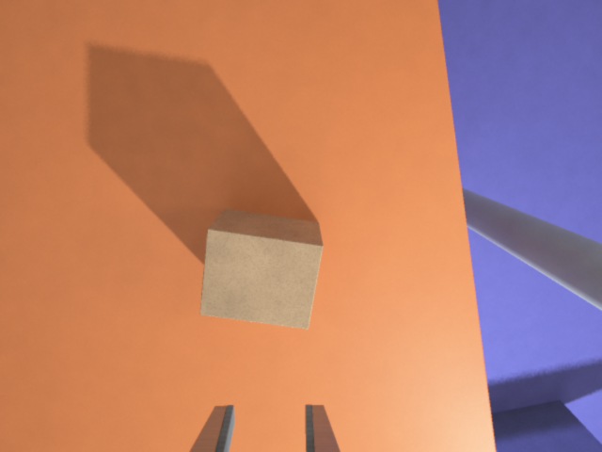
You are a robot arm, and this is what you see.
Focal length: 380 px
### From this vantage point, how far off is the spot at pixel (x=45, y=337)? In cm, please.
50.1cm

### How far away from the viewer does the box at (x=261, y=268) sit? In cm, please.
37.9cm

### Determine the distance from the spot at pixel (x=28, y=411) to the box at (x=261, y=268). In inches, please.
17.1in

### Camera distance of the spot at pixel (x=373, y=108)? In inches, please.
16.8in

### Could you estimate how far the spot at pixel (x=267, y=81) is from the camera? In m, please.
0.419m

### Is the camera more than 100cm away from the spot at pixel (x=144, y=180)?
No

